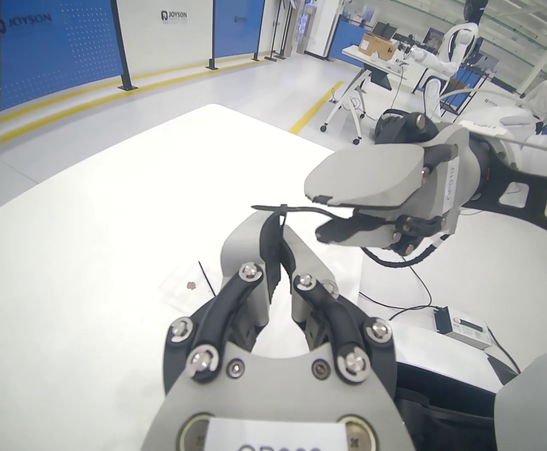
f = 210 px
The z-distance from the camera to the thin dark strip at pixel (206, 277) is 12 in.
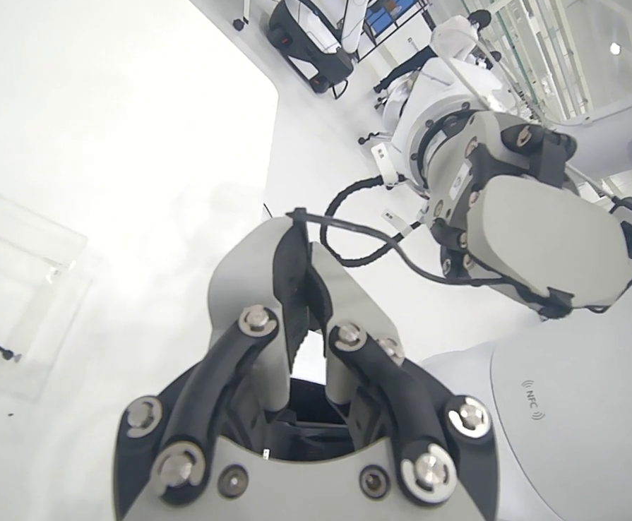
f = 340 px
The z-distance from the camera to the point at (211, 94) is 18 in.
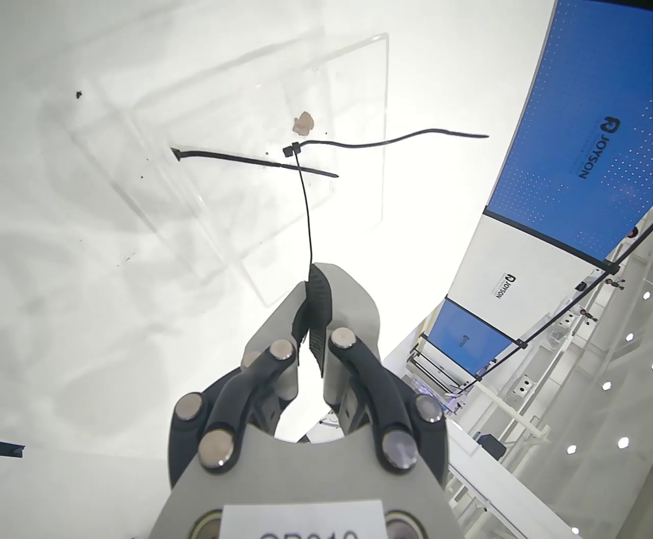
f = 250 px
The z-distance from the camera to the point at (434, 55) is 8 in.
